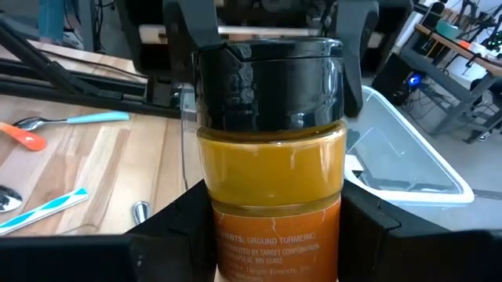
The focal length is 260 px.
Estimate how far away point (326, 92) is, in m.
0.06
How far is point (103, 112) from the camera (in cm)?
42.8
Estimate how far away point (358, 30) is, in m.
0.15
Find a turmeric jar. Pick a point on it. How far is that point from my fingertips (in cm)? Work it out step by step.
Where the fingertips would meet: pixel (274, 182), depth ~ 10.9 cm
Turmeric jar: pixel (272, 131), depth ~ 6.2 cm
Ahead = object depth - fingertip depth = 6.2 - 10.9 = -4.7 cm
Right of the fingertips ~ -0.5 cm
Down from the fingertips ~ -2.0 cm
Distance = sqrt(ahead**2 + right**2 + down**2) = sqrt((-4.7)**2 + (-0.5)**2 + (-2.0)**2) = 5.1 cm
